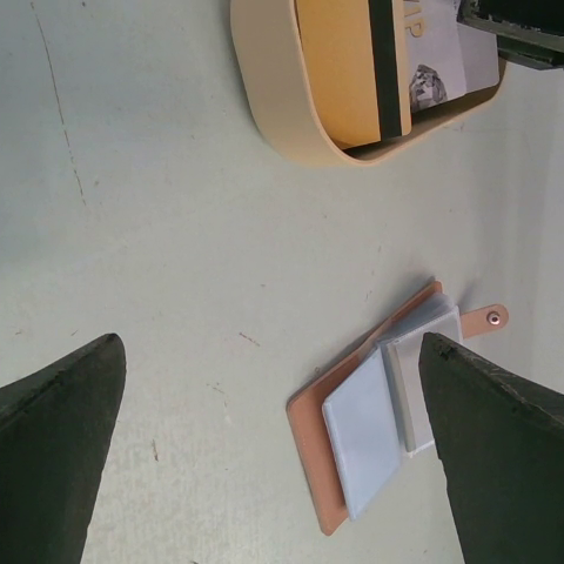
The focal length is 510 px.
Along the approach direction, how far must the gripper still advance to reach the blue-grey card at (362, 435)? 1.7 inches or so.
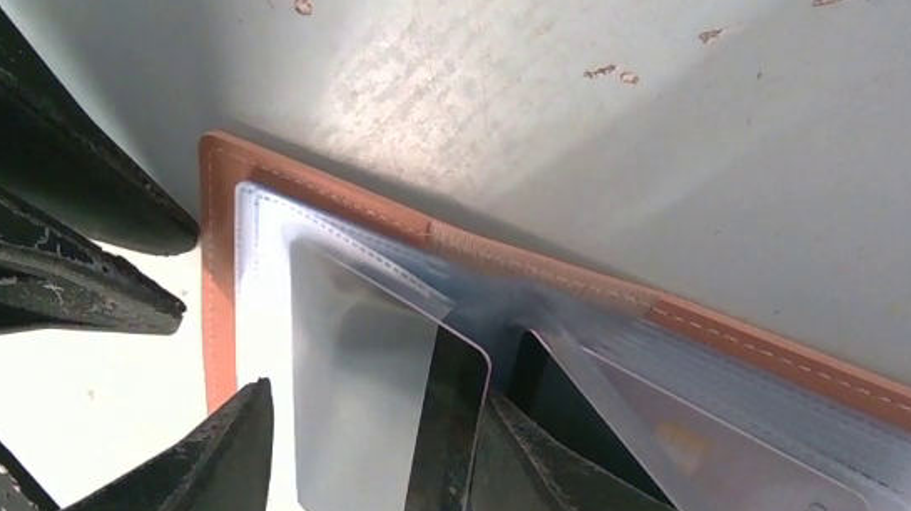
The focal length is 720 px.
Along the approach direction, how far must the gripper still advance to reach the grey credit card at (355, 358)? 0.5 inches or so.
